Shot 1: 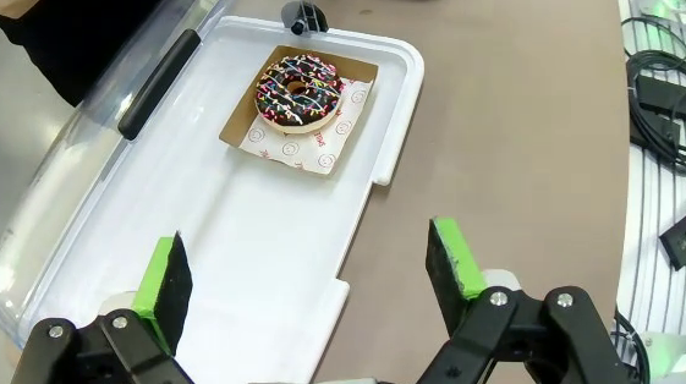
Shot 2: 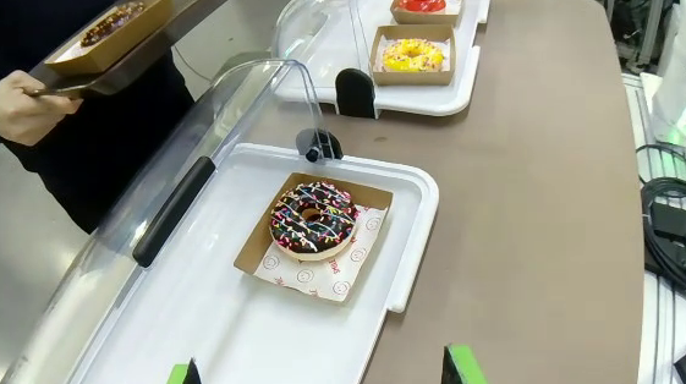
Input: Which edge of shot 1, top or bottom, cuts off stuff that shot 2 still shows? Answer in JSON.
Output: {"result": "top"}
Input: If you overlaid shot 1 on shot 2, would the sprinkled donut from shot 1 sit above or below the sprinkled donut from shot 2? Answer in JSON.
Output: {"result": "above"}
